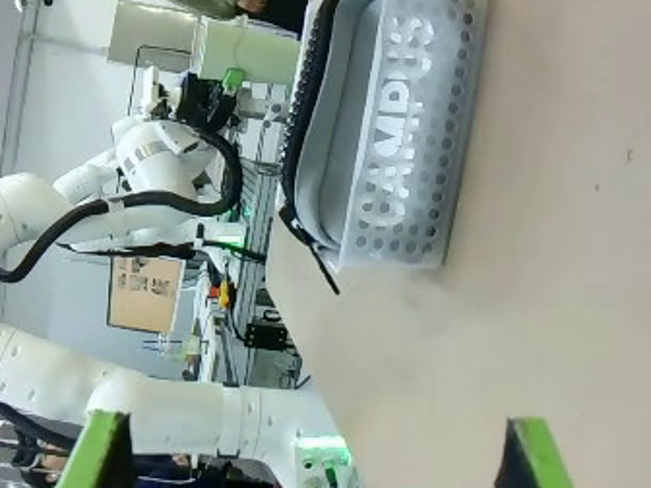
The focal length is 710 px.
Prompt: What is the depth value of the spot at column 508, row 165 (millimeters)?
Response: The spot at column 508, row 165 sits about 457 millimeters away.

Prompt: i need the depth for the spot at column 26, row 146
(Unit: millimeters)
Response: It's 5502 millimeters away.

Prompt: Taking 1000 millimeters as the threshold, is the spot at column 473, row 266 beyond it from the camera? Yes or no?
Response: no

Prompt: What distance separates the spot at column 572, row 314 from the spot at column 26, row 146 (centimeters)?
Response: It comes to 582.9 centimeters.

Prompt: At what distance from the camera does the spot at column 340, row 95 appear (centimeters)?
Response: 48.2 centimeters from the camera.

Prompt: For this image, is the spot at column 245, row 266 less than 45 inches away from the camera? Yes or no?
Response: no

